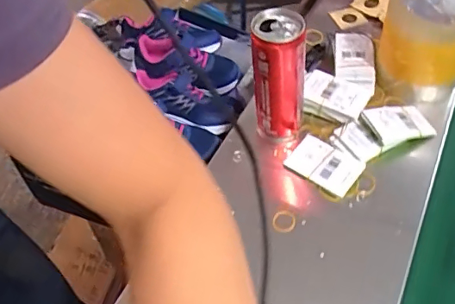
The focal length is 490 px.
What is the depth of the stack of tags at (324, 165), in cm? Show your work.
Endpoints: (295, 147), (355, 183)
Actual span ≈ 7.8 cm
Apparent span = √((355 − 295)² + (183 − 147)²) = 70 px
Depth = focal length × actual span ÷ apparent span = 490 × 7.8 ÷ 70 = 54.6 cm
